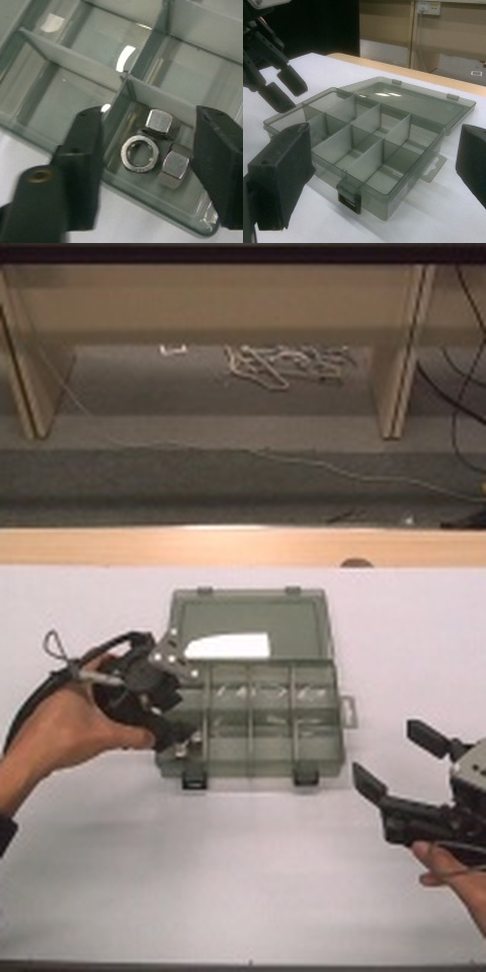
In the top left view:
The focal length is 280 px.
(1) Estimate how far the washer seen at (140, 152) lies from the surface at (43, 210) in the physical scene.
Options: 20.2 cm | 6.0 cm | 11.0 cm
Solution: 11.0 cm
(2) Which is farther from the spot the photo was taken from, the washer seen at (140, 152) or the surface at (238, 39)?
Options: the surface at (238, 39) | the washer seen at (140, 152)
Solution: the washer seen at (140, 152)
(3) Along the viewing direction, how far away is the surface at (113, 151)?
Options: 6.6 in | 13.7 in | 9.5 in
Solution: 6.6 in
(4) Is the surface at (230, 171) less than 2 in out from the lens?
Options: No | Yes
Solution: No
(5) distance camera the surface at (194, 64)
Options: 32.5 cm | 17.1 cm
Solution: 17.1 cm
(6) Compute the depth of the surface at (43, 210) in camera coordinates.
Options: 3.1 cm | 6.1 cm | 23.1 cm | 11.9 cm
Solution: 6.1 cm
